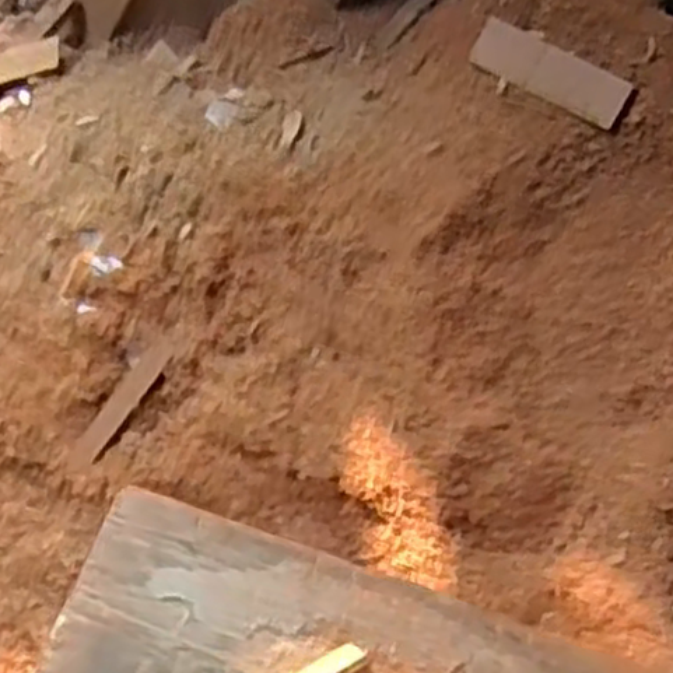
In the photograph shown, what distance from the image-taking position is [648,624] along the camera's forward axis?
2.616 feet

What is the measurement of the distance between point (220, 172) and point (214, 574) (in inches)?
22.13

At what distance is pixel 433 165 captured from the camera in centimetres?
101.0

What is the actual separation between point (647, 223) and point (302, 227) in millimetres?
335

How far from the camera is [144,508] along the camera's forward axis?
0.675 metres

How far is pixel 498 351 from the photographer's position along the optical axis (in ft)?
3.167

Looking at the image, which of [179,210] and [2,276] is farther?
[2,276]

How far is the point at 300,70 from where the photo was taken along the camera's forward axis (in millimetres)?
1168

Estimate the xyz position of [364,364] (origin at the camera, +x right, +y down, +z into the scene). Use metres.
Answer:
(0.027, 0.027, 1.005)

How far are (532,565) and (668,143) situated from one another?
39.7 centimetres

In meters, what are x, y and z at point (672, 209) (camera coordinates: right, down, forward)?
(0.305, -0.116, 0.945)

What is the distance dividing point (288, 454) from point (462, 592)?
22.0 cm

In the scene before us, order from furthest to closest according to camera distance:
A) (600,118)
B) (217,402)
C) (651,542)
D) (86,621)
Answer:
(217,402), (600,118), (651,542), (86,621)

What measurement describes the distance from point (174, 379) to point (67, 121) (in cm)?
42.3

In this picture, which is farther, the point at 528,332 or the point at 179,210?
the point at 179,210

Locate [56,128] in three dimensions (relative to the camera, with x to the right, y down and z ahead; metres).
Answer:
(-0.353, -0.263, 1.366)

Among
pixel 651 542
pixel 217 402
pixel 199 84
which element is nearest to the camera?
pixel 651 542

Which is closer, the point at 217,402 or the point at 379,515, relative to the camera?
the point at 379,515

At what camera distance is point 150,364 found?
45.45 inches

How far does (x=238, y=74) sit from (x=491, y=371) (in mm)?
480

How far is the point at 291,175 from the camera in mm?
1081

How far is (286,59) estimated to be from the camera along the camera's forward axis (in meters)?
1.182

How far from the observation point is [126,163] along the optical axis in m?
1.211
